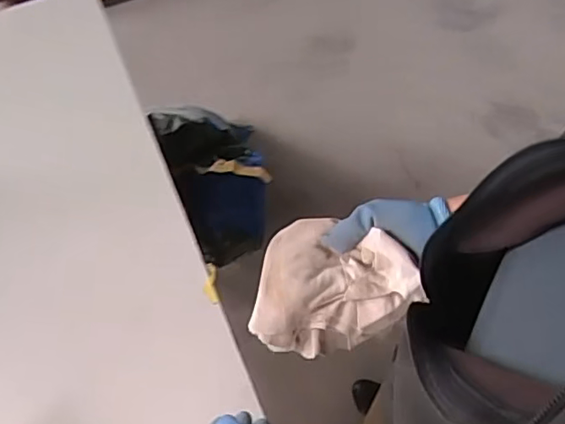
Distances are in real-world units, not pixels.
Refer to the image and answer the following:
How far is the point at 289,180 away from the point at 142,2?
892mm

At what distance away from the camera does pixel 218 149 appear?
3.863 feet

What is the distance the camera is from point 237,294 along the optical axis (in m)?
1.51

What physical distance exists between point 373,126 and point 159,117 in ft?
2.96

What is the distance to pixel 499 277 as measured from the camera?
1.121 ft

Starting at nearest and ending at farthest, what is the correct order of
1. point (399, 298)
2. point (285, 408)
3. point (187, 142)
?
1. point (399, 298)
2. point (187, 142)
3. point (285, 408)

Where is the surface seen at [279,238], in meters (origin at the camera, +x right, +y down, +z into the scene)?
(-0.004, 0.028, 0.582)

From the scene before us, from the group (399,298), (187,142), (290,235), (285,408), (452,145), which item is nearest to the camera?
(399,298)

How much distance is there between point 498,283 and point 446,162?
1.57 m

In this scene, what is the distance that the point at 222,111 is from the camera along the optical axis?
1.79 metres

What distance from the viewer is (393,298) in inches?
20.78

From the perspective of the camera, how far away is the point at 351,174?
1834mm

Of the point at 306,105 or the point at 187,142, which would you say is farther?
the point at 306,105

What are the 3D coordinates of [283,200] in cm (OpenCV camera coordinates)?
(0.2, -3.7, 178.3)

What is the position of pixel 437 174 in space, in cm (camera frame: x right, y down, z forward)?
(51.1, -12.5, 184.3)

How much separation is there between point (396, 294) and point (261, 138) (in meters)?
1.33

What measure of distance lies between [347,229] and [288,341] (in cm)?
12.7

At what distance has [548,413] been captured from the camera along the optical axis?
184 mm

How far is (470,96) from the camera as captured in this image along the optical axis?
6.305 ft

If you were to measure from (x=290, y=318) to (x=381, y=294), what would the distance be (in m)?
0.09

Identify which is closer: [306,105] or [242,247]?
[242,247]

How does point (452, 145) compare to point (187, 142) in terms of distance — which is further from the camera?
point (452, 145)

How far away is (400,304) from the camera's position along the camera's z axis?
0.53 metres
